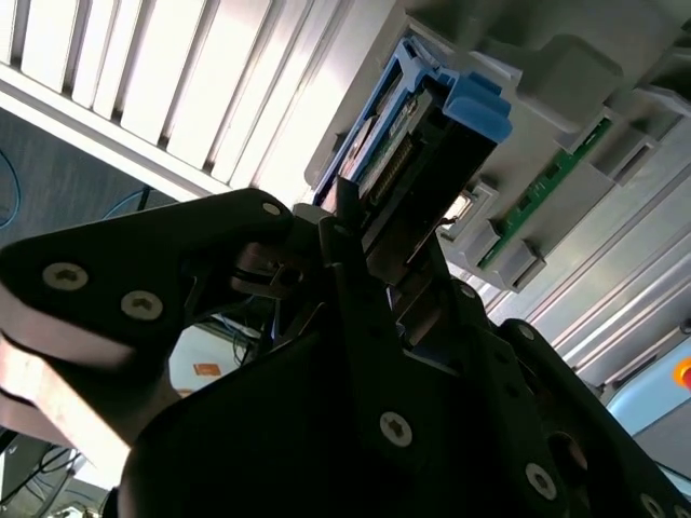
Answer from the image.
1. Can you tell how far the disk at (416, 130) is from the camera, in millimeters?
129 mm
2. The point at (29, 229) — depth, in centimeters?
140.4 cm
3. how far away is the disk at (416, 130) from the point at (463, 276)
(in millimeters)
271 mm
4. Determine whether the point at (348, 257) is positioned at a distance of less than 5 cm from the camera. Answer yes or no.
no
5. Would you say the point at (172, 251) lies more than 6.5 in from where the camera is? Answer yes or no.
no
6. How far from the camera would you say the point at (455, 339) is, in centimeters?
10.7 cm
